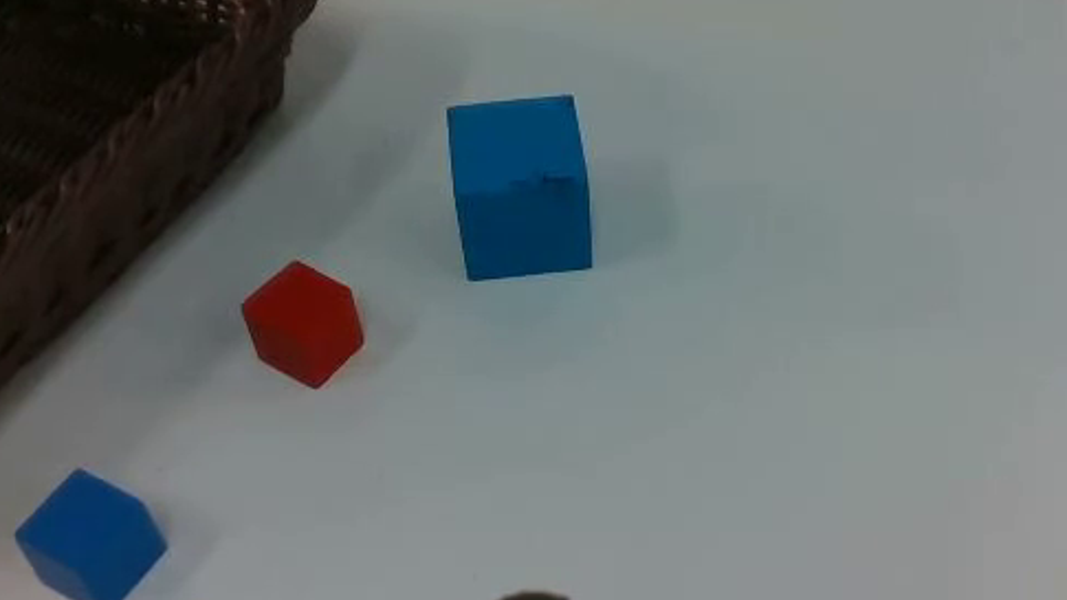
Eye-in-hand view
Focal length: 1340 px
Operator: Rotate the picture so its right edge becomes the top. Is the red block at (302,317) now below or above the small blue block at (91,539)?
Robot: above
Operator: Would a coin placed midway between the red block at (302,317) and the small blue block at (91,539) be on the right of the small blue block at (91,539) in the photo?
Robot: yes
